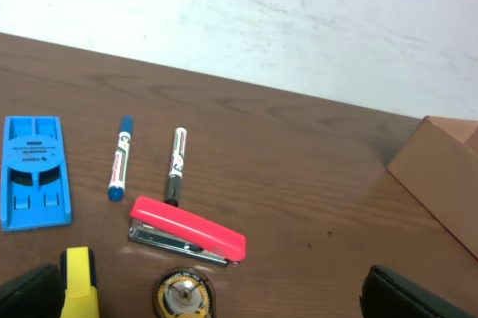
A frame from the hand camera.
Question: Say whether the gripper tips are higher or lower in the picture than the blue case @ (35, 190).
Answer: lower

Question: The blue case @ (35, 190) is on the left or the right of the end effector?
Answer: left

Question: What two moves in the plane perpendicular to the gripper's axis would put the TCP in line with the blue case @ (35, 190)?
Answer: left: 0.152 metres, down: 0.070 metres

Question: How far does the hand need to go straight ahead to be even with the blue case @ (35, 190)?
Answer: 0.173 metres

